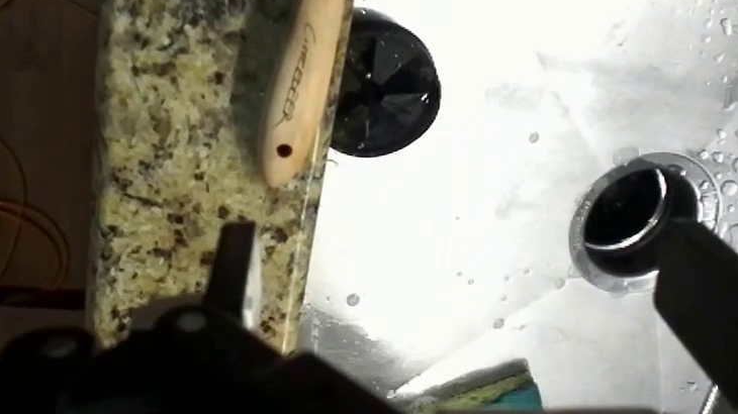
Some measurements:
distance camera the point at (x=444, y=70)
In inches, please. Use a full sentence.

The point at (x=444, y=70) sits 18.5 inches from the camera.

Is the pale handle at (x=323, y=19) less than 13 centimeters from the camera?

No

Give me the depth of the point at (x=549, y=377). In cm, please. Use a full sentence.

In this image, the depth of the point at (x=549, y=377) is roughly 59.8 centimeters.

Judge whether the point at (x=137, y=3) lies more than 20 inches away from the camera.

No

